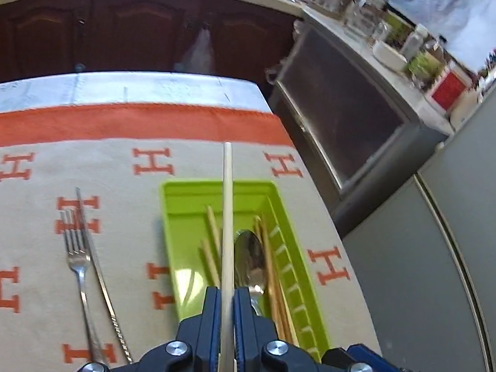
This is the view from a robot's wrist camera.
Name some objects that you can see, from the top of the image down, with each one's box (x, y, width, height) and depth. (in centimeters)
- glass jar: [369, 20, 23, 25], 63.4 cm
- white bowl: [373, 40, 35, 32], 56.5 cm
- glass jar: [407, 50, 35, 40], 55.6 cm
- wooden chopstick: [206, 205, 15, 53], 27.2 cm
- metal fork: [60, 210, 47, 154], 22.2 cm
- wooden chopstick: [200, 238, 20, 50], 25.5 cm

